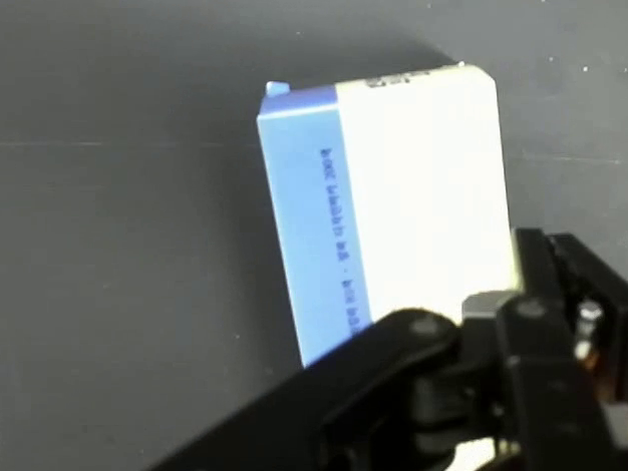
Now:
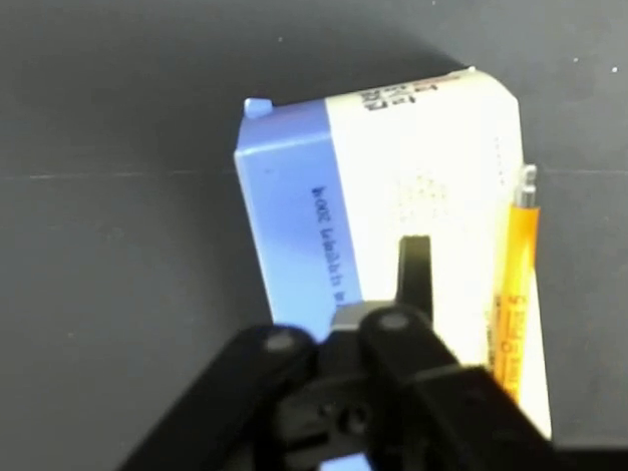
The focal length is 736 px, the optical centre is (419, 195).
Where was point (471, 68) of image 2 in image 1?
[460, 63]
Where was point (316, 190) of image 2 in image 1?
[324, 151]
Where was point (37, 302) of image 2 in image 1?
[77, 256]
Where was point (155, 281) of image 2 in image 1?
[181, 242]
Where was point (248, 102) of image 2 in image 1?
[269, 85]
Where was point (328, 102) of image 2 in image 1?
[337, 86]
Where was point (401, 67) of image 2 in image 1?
[400, 61]
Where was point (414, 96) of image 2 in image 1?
[409, 78]
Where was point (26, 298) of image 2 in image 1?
[68, 252]
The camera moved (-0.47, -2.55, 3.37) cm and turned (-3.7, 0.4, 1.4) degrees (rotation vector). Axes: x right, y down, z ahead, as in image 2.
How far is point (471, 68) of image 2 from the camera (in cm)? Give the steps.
In image 1: (460, 63)
Lens distortion: small
With the camera's turn undone = (460, 63) rotated by (3.7, -0.4, -1.4) degrees = (452, 12)
Parallax in y = 12 - 68 = -56 px
Pixels from centre = 12 - 195 = -183 px
Depth = (focal length × move down - pixels from centre × move ahead) / parallax = (736 × (-2.55) - (-183) × 3.37) / (-56) = (-1876.8 - (-616.71)) / (-56) = -1260.09 / (-56) = 22.5 cm
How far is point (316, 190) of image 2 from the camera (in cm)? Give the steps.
In image 1: (324, 151)
Lens distortion: small
With the camera's turn undone = (324, 151) rotated by (3.7, -0.4, -1.4) degrees = (317, 105)
Parallax in y = 105 - 190 = -85 px
Pixels from centre = 105 - 195 = -90 px
Depth = (focal length × move down - pixels from centre × move ahead) / parallax = (736 × (-2.55) - (-90) × 3.37) / (-85) = (-1876.8 - (-303.3)) / (-85) = -1573.5 / (-85) = 18.5 cm
